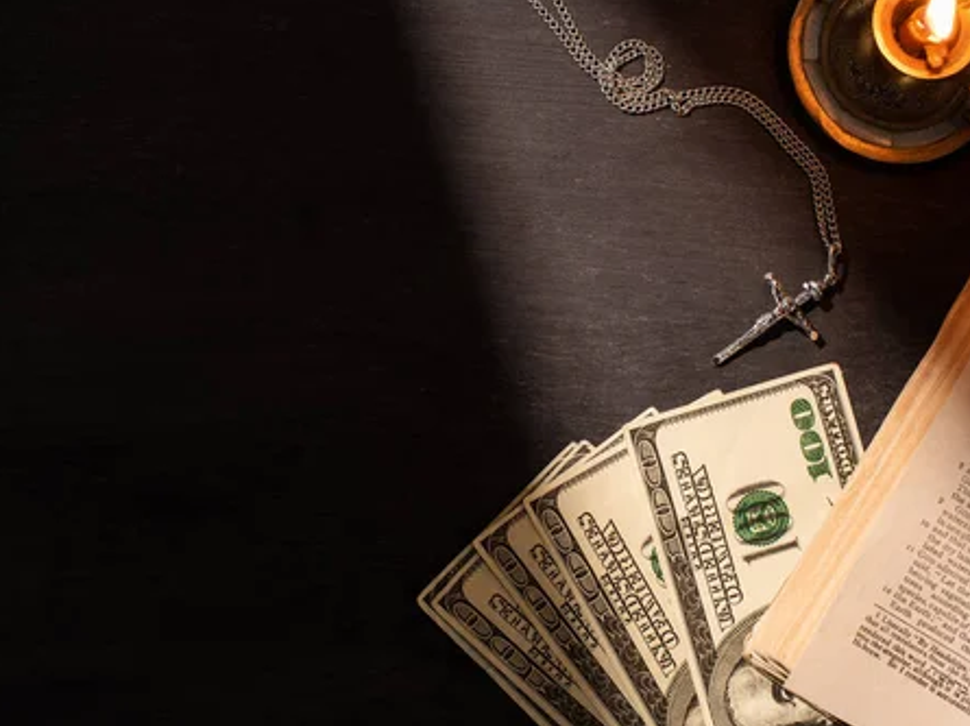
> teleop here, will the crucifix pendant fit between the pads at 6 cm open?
Yep.
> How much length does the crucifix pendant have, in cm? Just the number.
4.9
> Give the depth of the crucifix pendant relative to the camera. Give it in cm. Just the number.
52.8
